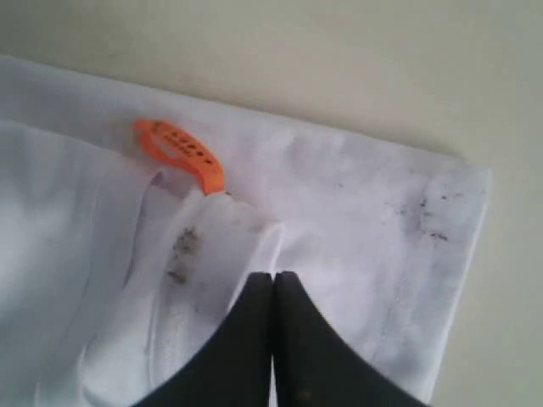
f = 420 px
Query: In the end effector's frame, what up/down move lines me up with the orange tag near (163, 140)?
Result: It's 3.1 centimetres up in the gripper's frame.
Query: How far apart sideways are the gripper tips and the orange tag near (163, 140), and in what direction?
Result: Something like 4.5 centimetres to the left.
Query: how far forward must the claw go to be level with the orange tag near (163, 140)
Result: Looks like 7.0 centimetres.
